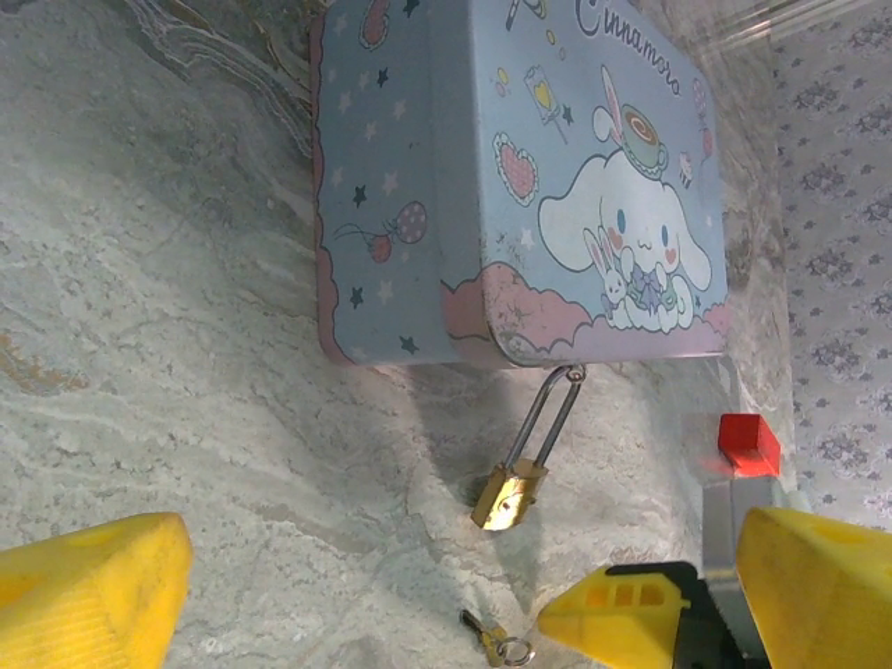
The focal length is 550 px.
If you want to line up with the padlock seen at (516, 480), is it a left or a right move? right
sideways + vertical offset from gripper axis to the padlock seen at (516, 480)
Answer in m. right: 0.022 m, down: 0.071 m
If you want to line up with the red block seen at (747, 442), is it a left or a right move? right
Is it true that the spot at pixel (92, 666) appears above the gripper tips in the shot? no
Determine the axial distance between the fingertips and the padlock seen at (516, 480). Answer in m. 0.100 m
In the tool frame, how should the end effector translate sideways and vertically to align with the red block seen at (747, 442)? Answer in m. right: 0.225 m, down: 0.186 m
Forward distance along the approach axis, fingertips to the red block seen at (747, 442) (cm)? 28.0 cm
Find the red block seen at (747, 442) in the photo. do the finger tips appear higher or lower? lower
